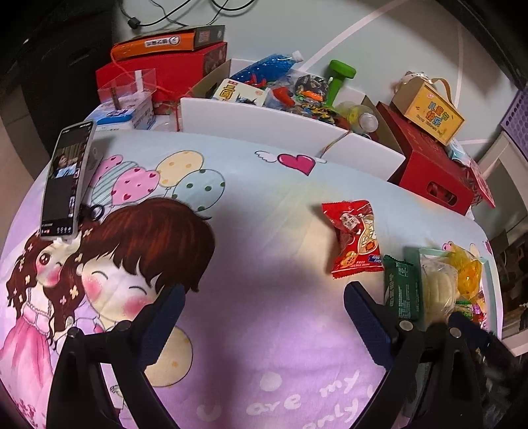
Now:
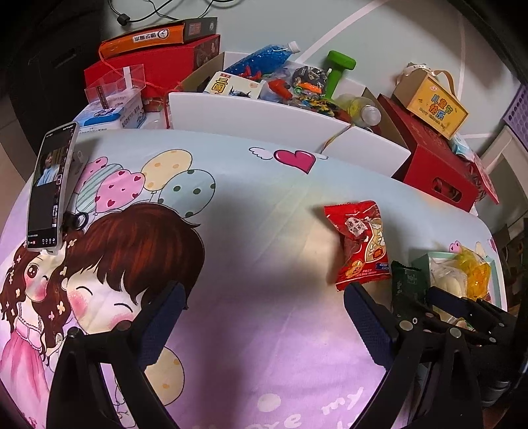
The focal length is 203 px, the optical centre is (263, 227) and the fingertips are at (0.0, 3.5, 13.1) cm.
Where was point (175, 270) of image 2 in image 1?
[188, 257]
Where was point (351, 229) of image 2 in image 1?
[345, 223]
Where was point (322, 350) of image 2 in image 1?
[321, 333]
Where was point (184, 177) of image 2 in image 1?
[197, 176]
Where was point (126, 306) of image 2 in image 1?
[140, 289]
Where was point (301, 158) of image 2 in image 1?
[302, 162]
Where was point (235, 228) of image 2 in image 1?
[242, 221]
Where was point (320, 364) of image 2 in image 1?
[319, 346]
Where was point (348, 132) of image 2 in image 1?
[346, 138]
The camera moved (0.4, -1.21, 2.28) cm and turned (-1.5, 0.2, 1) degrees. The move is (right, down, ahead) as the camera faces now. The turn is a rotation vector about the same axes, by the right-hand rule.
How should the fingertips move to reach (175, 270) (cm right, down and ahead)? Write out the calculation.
Match in image 1: (188, 257)
Lens distortion: too large to triangulate
Depth by eye ≈ 16.0 cm
Right of the camera ≈ -7.6 cm
Down from the camera ≈ 3.8 cm
From the fingertips = (right, down, depth) - fingertips = (-7.6, 3.8, 16.0) - (0.0, 3.5, 13.1) = (-7.6, 0.3, 2.9) cm
Would closing now pinch that exact spot? no
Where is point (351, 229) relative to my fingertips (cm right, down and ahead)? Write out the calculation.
Match in image 1: (345, 223)
Lens distortion: small
Corrected for the turn = (345, 223) rotated by (1.5, -0.2, -1) degrees = (344, 216)
Disparity in y = 216 - 229 = -13 px
Pixels from centre = 216 - 227 = -11 px
Depth = (focal length * move down - pixels from centre * move ahead) / disparity = (203 * (-1.21) - (-11) * 2.28) / (-13) = (-245.63 - (-25.08)) / (-13) = -220.55 / (-13) = 17.0 cm
Right of the camera ≈ 7.9 cm
Down from the camera ≈ 0.2 cm
From the fingertips = (right, down, depth) - fingertips = (7.9, 0.2, 17.0) - (0.0, 3.5, 13.1) = (7.9, -3.3, 3.9) cm
Would closing now pinch that exact spot? no
